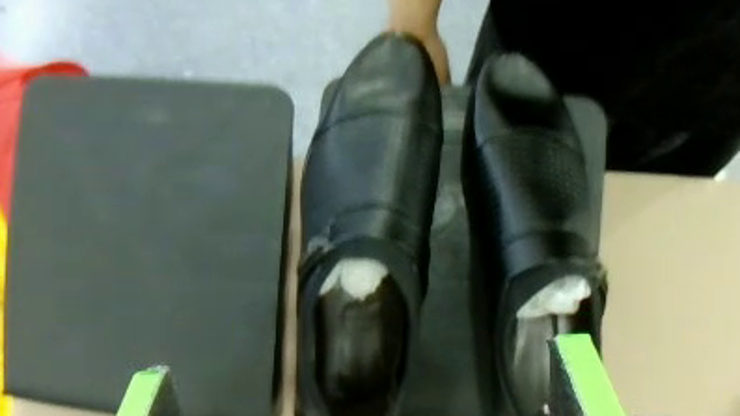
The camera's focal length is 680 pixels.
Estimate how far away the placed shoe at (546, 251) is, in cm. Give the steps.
Real size ≈ 7.5 cm
Opposite edges: (480, 254), (597, 250)
Apparent size = √((597 − 480)² + (254 − 250)²) = 117 px
Distance from the camera = focal length × real size / apparent size = 680 × 7.5 / 117 = 43.6 cm
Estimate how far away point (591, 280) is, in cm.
38.0
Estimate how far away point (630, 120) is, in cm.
58.7
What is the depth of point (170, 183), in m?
0.472
